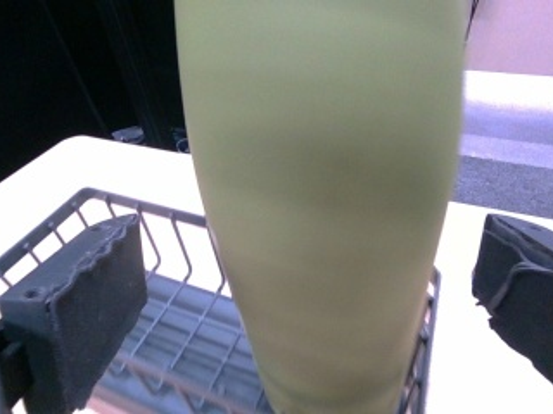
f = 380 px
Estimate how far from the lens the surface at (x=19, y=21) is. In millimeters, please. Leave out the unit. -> 854
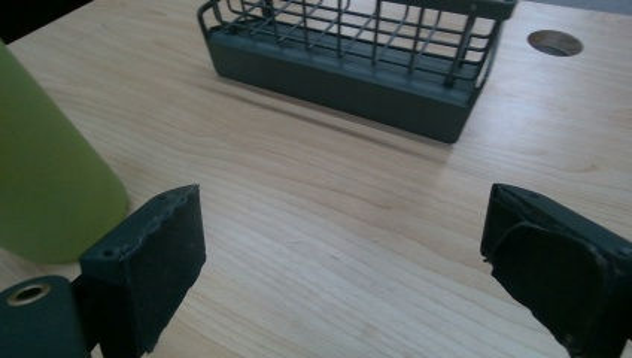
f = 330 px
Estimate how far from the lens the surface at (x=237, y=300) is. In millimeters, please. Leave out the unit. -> 184
